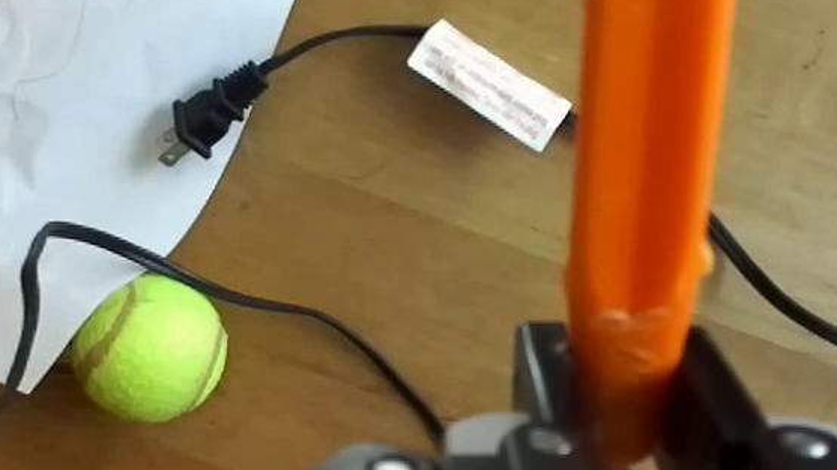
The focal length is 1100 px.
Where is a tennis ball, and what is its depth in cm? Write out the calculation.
Position in the image: (148, 349)
Edge pixels: (99, 405), (206, 299)
Size in the image = sqrt((206 - 99)^2 + (405 - 299)^2) = 151 px
Real size ≈ 6.1 cm
Distance from the camera = focal length * real size / size in the image = 1100 * 6.1 / 151 = 44.4 cm
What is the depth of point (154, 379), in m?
0.447
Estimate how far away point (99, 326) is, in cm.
44.6
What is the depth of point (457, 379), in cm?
49.4
